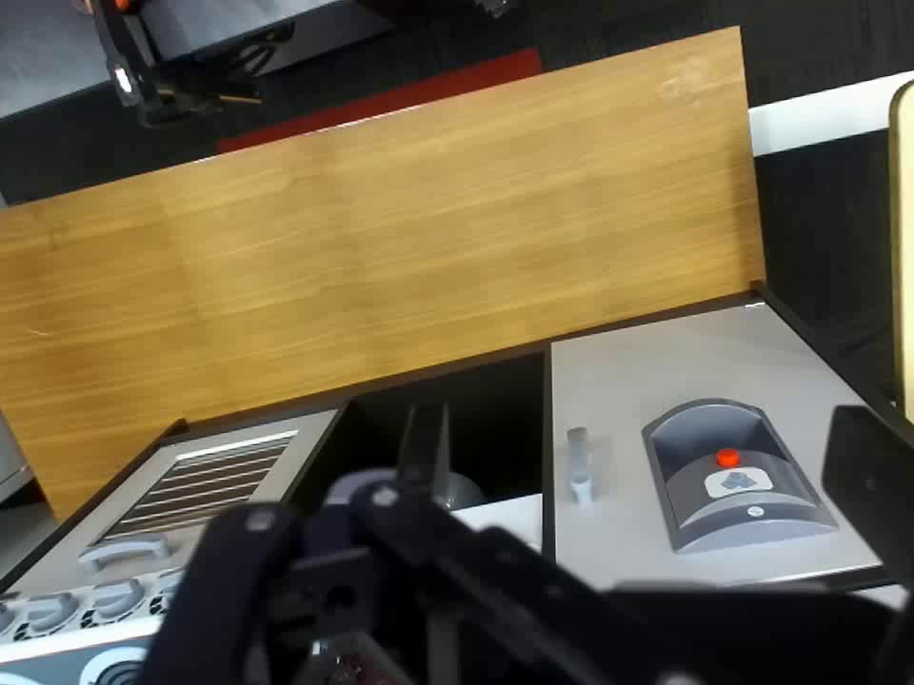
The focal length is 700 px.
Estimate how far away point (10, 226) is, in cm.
98.1
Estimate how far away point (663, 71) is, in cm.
88.7
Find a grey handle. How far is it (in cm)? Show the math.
Location: (135, 545)
Endpoints: (79, 561), (167, 543)
Size in pixels = sqrt((167 - 79)**2 + (561 - 543)**2) = 90 px
True size ~ 9.4 cm
Depth = focal length * true size / size in pixels = 700 * 9.4 / 90 = 73.1 cm
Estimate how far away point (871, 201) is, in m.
1.23
